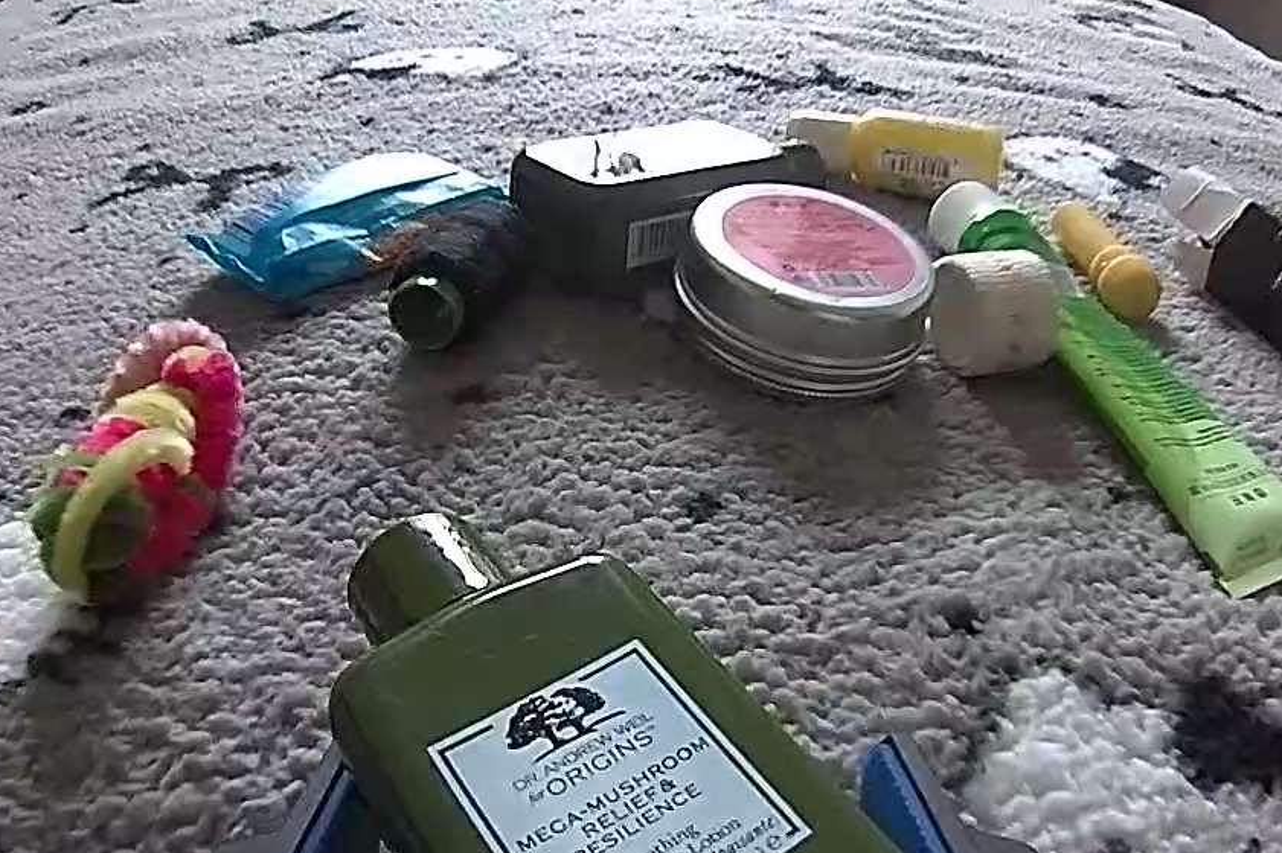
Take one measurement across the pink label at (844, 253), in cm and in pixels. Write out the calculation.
Real size ≈ 5.0 cm
Edges: (728, 217), (914, 276)
Size in pixels = √((914 - 728)² + (276 - 217)²) = 195 px
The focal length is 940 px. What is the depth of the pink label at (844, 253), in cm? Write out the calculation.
Distance from the camera = focal length × real size / size in pixels = 940 × 5.0 / 195 = 24.1 cm
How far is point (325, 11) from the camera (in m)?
0.496
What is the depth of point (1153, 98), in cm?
48.7
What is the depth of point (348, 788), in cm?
10.3
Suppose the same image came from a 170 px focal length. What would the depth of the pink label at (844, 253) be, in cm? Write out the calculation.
Distance from the camera = focal length × real size / size in pixels = 170 × 5.0 / 195 = 4.4 cm
